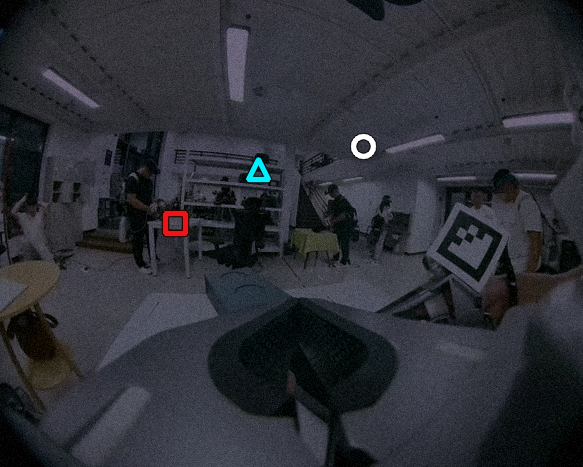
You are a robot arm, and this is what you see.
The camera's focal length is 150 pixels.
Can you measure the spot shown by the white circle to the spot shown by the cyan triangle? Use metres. I'd say 2.71 m.
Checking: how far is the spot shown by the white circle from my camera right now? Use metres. About 3.39 m.
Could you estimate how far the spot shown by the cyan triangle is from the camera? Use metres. That's 3.01 m.
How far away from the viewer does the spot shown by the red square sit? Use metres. 1.80 m.
